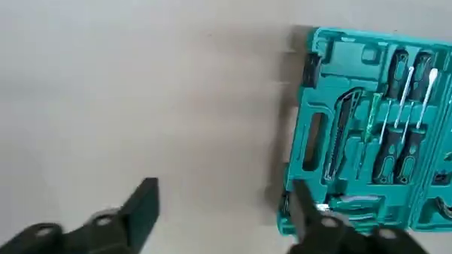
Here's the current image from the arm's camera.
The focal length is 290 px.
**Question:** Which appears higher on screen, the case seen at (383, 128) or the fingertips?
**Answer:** The case seen at (383, 128) is higher in the image.

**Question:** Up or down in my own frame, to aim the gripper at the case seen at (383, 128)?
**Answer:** You'd move down.

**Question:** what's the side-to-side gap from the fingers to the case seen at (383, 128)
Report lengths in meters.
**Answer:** 0.238 m to the right, more or less.

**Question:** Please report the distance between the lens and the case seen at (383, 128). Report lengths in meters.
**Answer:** That's 0.481 m.

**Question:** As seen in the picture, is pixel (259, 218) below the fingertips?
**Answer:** Yes.

